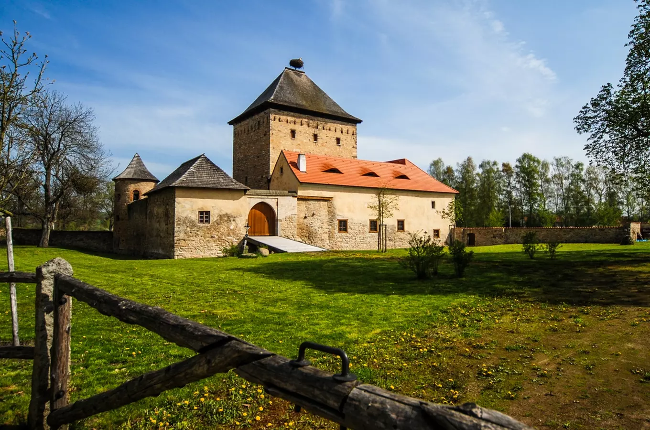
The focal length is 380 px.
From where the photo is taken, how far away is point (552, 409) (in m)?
3.99

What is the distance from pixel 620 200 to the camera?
4838cm

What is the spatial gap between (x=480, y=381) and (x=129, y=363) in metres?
4.45

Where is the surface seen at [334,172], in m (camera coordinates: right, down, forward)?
(0.72, -3.31, 29.77)

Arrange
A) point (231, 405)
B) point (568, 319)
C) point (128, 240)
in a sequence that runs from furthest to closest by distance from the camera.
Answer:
point (128, 240) → point (568, 319) → point (231, 405)

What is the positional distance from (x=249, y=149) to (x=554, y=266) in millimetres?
27571

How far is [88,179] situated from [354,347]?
98.6ft

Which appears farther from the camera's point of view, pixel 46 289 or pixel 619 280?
pixel 619 280

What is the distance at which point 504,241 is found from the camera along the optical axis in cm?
3541

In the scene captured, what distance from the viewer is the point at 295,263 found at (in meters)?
16.8

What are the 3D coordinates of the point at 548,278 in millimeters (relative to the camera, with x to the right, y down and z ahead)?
(7060, 2001, 12148)

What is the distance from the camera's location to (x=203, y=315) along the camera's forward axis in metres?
7.60

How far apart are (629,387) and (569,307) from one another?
433 cm

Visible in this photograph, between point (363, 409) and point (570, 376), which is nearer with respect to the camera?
point (363, 409)

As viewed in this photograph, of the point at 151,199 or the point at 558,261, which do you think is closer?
the point at 558,261

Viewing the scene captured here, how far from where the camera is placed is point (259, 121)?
1357 inches

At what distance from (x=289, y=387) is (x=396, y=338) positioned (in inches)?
188

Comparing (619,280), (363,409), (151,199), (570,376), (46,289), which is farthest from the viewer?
(151,199)

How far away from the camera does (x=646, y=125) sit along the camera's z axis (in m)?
15.0

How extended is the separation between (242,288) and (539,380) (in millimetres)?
7856

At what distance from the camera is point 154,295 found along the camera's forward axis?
979 centimetres

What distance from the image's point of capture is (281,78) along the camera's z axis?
36000mm

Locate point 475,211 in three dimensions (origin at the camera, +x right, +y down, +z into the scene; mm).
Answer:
(20407, -485, 52031)
